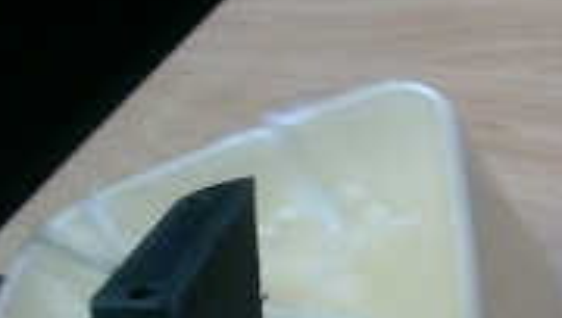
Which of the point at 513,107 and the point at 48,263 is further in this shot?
the point at 513,107

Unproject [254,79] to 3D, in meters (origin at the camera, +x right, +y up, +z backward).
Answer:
(-0.020, 0.065, -0.576)

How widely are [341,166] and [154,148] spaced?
38.9 cm

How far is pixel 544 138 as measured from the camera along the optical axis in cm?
34.6

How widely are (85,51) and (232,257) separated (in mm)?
1026

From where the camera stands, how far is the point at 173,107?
2.038 ft

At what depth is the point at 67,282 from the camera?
243mm

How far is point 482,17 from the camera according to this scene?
0.46 meters

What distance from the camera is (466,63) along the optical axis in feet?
1.41

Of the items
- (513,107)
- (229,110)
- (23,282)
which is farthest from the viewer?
(229,110)

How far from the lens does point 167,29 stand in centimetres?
118.4

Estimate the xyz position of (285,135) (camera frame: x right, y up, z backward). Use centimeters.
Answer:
(0.2, 0.7, -21.3)

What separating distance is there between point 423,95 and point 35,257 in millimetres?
144

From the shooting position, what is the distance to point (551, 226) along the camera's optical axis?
305mm

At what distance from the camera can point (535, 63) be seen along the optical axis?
39.2 centimetres

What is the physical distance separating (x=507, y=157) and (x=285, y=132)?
183 millimetres

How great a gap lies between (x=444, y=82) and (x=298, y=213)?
0.23 m

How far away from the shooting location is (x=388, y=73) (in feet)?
1.55

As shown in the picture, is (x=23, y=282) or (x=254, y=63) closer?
(x=23, y=282)

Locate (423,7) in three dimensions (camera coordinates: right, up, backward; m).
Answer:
(0.108, 0.114, -0.509)

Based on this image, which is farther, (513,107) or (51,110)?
(51,110)

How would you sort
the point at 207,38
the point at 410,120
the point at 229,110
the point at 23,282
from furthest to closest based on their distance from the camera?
the point at 207,38 > the point at 229,110 > the point at 23,282 > the point at 410,120

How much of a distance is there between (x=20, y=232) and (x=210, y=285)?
1.862ft
